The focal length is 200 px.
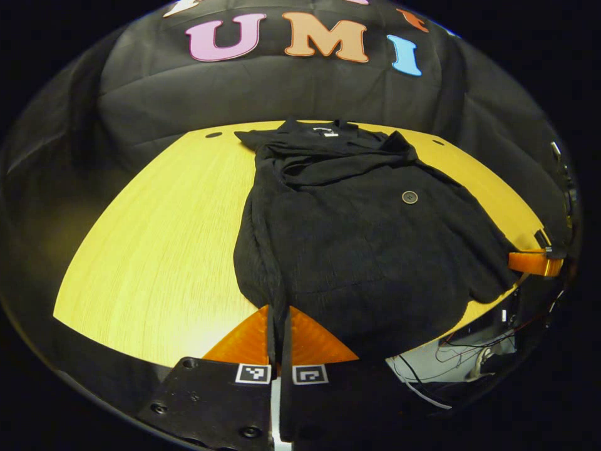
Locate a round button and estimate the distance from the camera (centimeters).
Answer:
[410, 197], 23.5 centimeters

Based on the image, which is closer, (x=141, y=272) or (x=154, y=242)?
(x=141, y=272)

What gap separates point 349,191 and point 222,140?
408 mm

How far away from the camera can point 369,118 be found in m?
0.678

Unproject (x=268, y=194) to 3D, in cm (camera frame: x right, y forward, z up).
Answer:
(-3.7, 22.6, 4.1)

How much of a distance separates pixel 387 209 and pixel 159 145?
0.842m

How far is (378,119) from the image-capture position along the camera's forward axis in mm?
685

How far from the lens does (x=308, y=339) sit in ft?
0.300

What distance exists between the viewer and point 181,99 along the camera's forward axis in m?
0.488

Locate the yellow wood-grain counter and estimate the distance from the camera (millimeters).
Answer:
(163, 250), 185 millimeters

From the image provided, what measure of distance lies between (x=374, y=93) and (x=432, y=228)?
73.4 cm

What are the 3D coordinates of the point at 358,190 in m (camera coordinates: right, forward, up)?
(0.077, 0.250, 0.052)

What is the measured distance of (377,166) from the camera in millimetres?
290

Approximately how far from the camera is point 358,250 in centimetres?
17.3

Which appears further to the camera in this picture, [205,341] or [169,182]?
[169,182]

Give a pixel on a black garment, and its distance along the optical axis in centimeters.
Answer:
(357, 244), 17.8 centimeters

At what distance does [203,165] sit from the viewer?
0.352 m

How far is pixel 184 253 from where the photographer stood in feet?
0.607

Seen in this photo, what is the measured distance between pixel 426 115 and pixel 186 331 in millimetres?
1095
